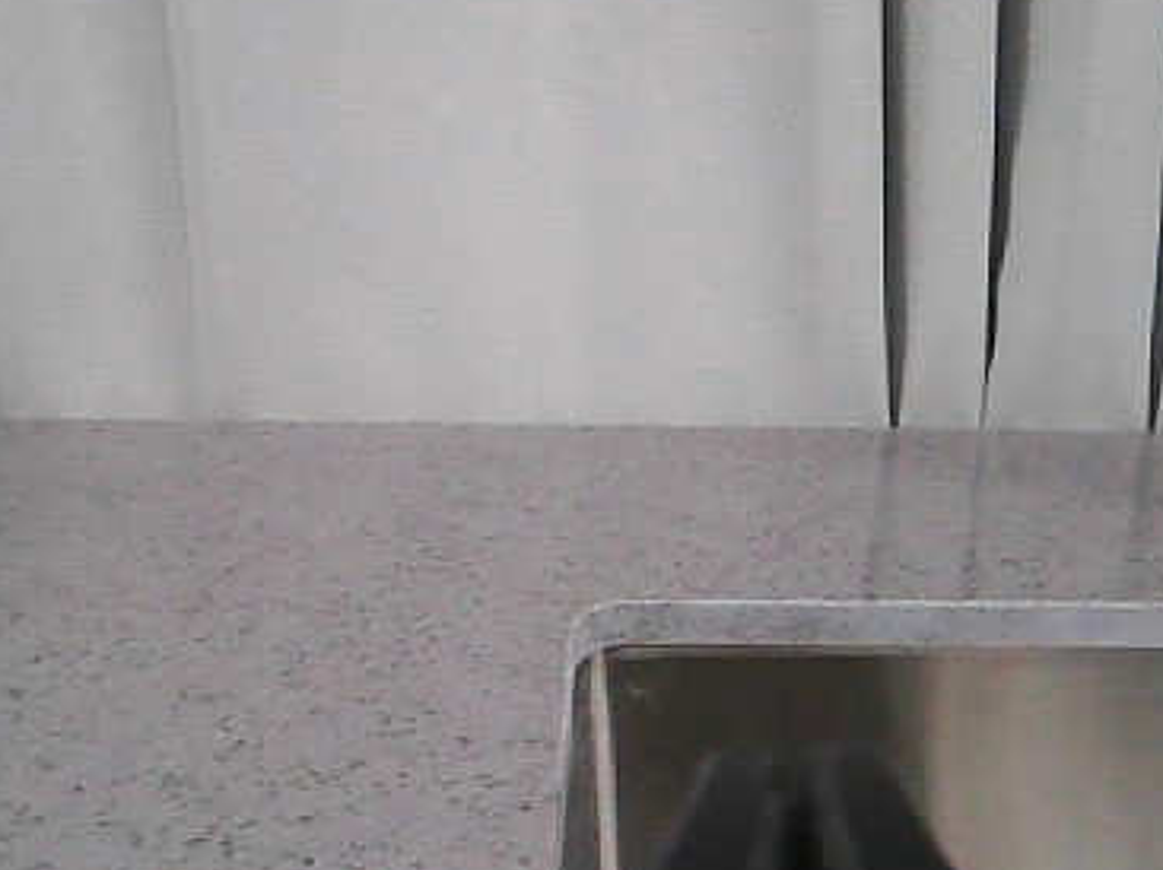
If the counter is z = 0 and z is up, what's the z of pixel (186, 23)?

It's 15 cm up.

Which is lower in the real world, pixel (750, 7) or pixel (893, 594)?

Pixel (893, 594) is lower.

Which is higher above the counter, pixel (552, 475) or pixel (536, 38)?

It's pixel (536, 38).

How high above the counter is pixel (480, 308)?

It's 5 cm up.

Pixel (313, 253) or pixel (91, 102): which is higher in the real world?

Pixel (91, 102) is higher.

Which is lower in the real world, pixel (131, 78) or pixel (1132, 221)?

Pixel (1132, 221) is lower.

